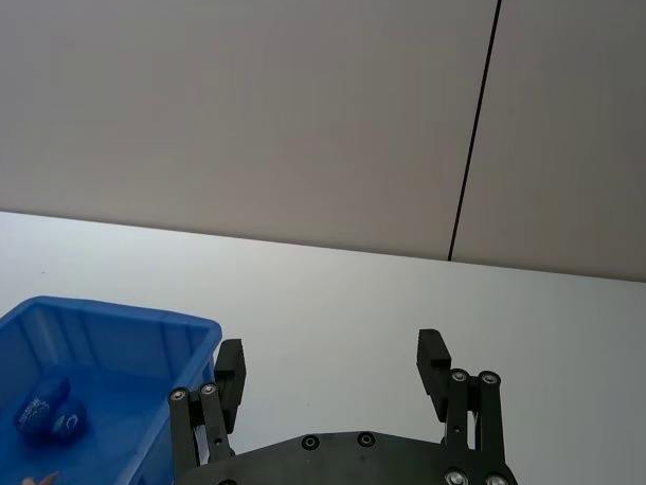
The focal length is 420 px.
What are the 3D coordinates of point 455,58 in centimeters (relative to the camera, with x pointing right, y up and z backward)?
(14.5, 20.1, -45.3)

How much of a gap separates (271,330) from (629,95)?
1.475 feet

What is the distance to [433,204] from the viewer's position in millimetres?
539

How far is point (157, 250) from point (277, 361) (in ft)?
0.89

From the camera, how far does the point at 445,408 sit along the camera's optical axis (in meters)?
0.15

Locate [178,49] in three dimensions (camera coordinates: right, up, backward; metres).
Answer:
(-0.176, 0.235, -0.500)

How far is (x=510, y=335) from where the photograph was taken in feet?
1.44

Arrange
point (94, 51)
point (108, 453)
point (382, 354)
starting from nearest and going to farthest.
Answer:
point (108, 453), point (382, 354), point (94, 51)

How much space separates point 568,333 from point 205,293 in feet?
1.32

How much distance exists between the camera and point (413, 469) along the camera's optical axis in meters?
0.11

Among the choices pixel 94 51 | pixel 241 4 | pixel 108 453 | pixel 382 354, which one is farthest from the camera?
pixel 94 51

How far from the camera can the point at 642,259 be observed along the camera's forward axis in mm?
520

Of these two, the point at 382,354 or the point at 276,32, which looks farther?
the point at 276,32

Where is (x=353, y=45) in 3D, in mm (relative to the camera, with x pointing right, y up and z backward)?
(34, 222, -465)

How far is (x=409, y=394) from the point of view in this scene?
14.65 inches

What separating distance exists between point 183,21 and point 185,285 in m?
0.31

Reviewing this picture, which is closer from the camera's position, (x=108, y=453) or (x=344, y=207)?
(x=108, y=453)

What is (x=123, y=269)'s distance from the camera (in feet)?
1.72

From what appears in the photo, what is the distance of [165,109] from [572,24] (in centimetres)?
47.6

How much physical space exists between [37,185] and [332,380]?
21.93 inches

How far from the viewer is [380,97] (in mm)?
487

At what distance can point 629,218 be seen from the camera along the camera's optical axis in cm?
49.8
